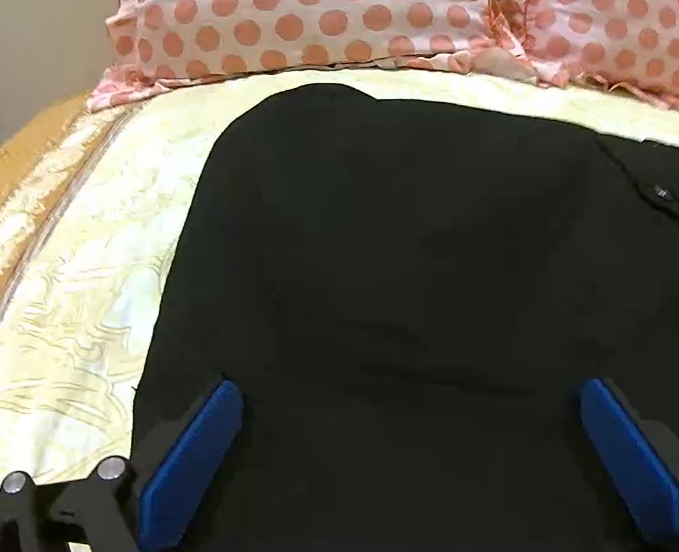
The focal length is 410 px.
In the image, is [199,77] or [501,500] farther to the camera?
[199,77]

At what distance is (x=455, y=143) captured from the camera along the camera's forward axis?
17.7 cm

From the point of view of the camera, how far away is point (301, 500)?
9.3 centimetres

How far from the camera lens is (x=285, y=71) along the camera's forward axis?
402 mm

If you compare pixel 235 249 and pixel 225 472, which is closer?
pixel 225 472

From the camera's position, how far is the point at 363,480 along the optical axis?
96mm

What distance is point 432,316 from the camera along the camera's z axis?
0.409 ft

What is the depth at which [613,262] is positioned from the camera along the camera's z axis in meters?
0.131

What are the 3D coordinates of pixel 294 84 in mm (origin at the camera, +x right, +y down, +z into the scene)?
(-49, -183, 365)

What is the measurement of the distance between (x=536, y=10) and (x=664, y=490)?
522mm

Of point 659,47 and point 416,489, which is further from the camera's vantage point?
point 659,47

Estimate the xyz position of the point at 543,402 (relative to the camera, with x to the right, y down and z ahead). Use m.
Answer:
(0.057, 0.037, 0.103)

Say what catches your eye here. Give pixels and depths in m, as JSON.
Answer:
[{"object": "black pants", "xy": [415, 267], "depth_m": 0.137}, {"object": "pale yellow bed", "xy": [81, 247], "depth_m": 0.201}]

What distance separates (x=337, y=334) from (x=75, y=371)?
0.374ft

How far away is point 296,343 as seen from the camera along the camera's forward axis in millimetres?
125

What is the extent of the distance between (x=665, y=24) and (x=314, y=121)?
0.466 metres

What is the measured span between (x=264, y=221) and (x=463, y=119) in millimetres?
114

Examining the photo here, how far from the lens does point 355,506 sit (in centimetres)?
9.0
